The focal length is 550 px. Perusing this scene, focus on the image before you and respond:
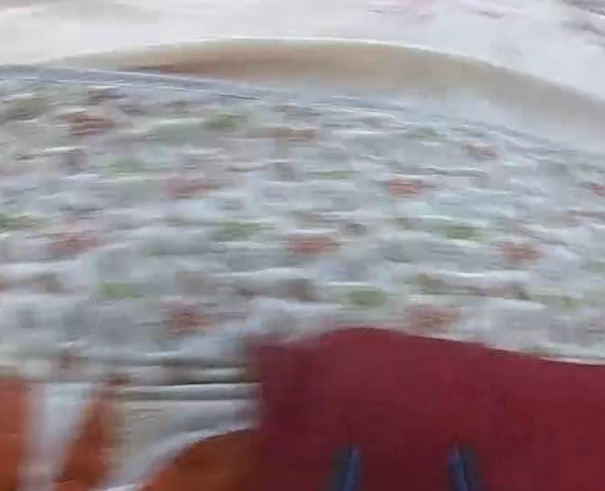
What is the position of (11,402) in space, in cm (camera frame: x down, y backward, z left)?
(4.2, -14.3, 8.9)

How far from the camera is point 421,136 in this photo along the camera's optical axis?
255 mm

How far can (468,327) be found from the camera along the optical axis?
0.201 m

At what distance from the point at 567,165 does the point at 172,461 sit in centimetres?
25.7

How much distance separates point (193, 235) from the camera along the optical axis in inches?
7.66

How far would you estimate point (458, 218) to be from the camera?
0.232 m

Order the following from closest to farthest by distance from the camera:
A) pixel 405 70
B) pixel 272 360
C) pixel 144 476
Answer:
pixel 144 476 < pixel 272 360 < pixel 405 70

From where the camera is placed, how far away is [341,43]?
0.276m

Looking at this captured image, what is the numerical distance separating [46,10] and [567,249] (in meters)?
0.292

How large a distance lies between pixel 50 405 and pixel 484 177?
0.687 feet

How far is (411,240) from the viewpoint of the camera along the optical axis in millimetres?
219

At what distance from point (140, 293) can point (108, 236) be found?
26 millimetres

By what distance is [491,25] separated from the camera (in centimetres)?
34.8

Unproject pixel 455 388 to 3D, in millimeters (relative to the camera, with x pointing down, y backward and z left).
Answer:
(50, -183, -53)

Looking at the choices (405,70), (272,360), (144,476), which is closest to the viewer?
(144,476)

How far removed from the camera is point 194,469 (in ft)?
0.490

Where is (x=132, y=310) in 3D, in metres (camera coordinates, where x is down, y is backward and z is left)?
(0.019, -0.172, 0.056)

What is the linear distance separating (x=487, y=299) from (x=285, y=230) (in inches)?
3.35

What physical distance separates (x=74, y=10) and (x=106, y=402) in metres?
0.202

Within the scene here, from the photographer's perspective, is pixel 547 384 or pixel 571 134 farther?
pixel 571 134

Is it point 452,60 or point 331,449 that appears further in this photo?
point 452,60

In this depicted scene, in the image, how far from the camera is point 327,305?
0.192 m

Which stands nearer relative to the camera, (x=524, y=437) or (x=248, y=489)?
(x=248, y=489)
